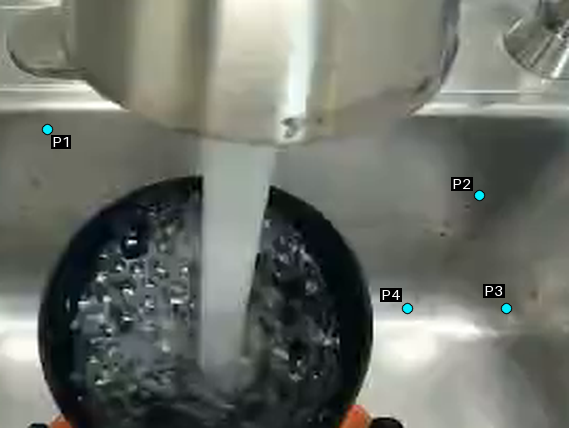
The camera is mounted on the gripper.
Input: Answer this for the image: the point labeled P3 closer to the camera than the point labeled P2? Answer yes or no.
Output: no
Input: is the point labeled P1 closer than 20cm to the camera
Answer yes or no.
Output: no
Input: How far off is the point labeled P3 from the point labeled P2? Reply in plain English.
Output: The point labeled P2 and the point labeled P3 sit about 13.6cm from each other.
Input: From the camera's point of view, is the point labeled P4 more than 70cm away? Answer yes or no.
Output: no
